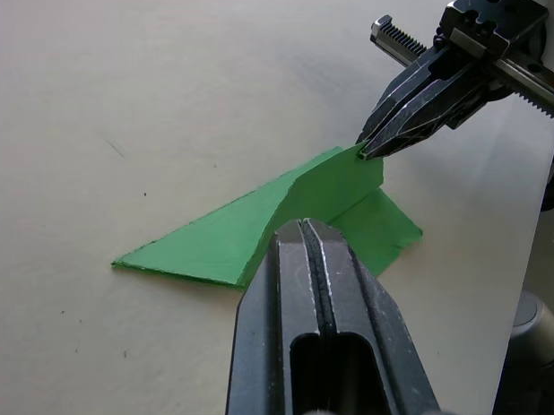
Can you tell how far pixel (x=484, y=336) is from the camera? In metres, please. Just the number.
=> 0.175
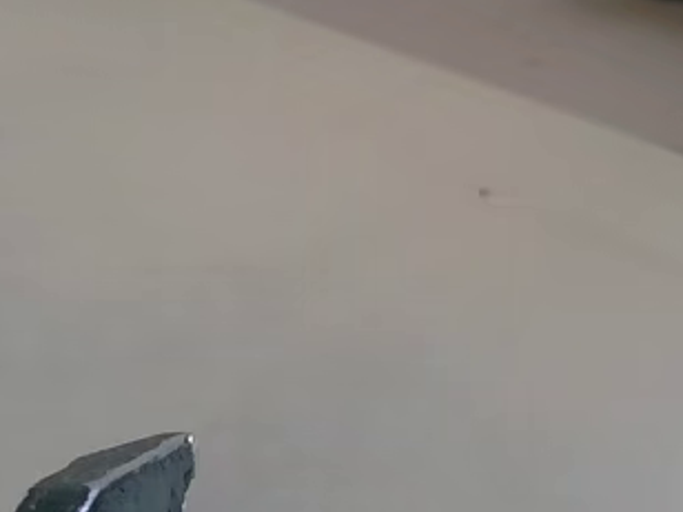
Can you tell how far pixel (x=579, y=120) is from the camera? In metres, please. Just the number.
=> 0.280
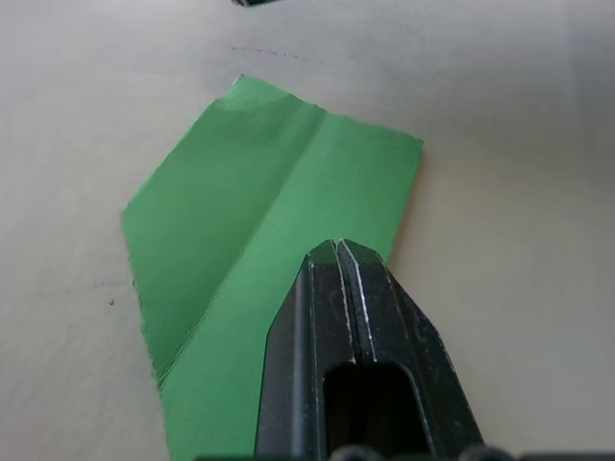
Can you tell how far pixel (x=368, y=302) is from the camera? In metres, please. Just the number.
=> 0.066
